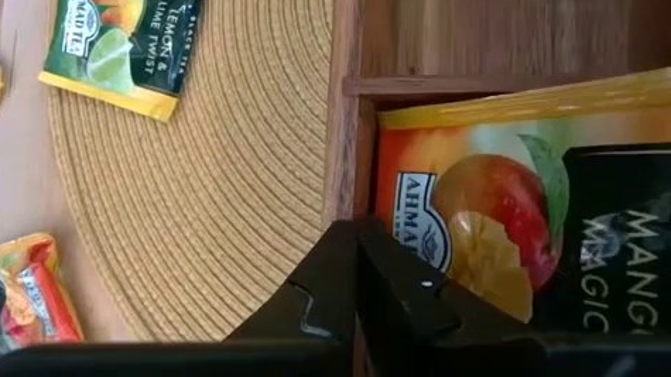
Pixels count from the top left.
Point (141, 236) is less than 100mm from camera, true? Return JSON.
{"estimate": false}
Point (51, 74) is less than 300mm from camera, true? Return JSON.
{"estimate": true}
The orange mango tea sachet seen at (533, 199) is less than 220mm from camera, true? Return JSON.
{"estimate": true}
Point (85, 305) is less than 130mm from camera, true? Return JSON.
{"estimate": false}
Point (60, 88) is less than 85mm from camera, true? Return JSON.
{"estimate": false}
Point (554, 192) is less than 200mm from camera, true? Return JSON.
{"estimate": true}
